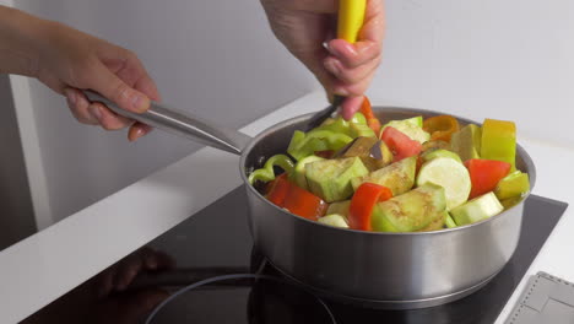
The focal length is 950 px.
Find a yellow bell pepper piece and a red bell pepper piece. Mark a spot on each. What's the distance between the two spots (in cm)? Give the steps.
Yellow bell pepper piece: pixel (499, 141), depth ≈ 84.8 cm
Red bell pepper piece: pixel (296, 199), depth ≈ 81.4 cm
Gap across the image ≈ 18.8 cm
Depth gap = 84.8 − 81.4 = 3.4 cm
Total distance = √(gap across the image² + depth gap²) = √(18.8² + 3.4²) = 19.1 cm
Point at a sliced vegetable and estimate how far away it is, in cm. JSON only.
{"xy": [410, 210], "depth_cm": 76.1}
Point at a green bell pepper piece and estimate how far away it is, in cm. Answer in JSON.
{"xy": [315, 142], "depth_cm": 88.6}
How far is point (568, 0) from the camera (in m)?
1.006
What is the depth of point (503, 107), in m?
1.101
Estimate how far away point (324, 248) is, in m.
0.749
